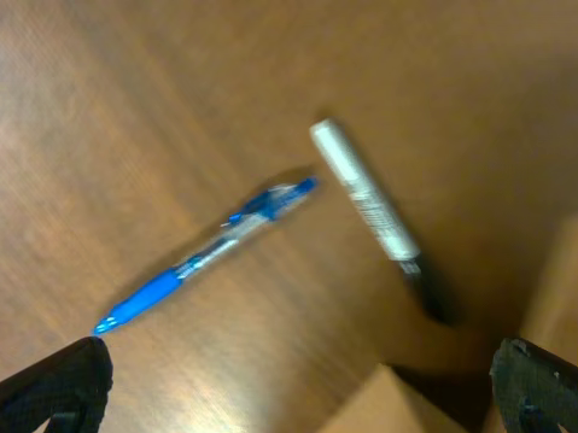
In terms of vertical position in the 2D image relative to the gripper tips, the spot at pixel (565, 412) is further down.
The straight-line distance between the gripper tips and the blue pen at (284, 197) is 12.8 cm.
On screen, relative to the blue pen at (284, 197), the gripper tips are lower.
